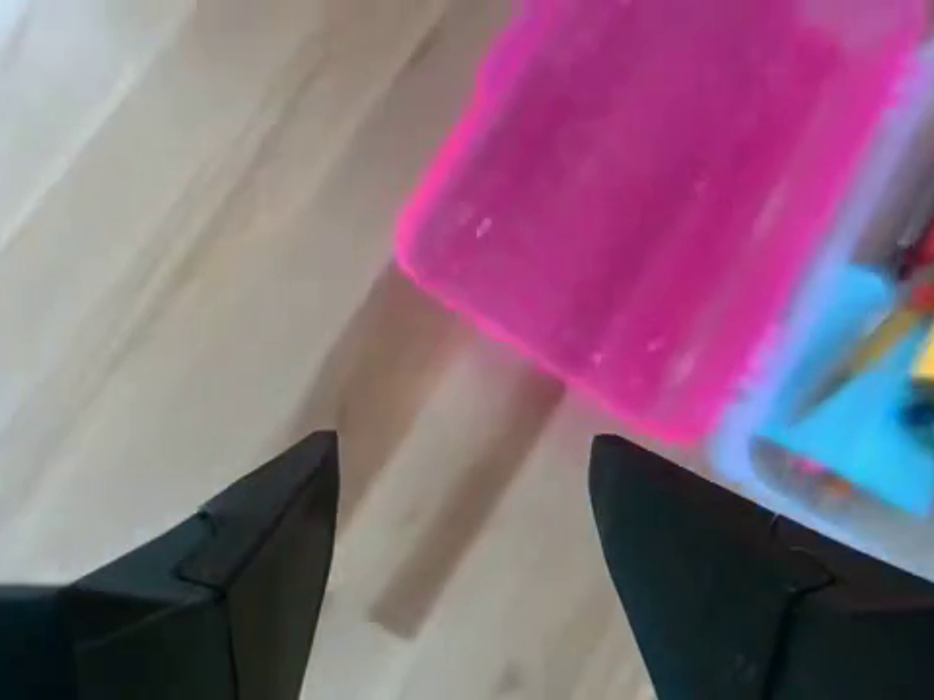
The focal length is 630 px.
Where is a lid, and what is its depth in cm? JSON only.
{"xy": [619, 212], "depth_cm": 26.6}
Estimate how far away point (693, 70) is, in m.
0.277
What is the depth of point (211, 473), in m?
0.246
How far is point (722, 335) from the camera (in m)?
0.259
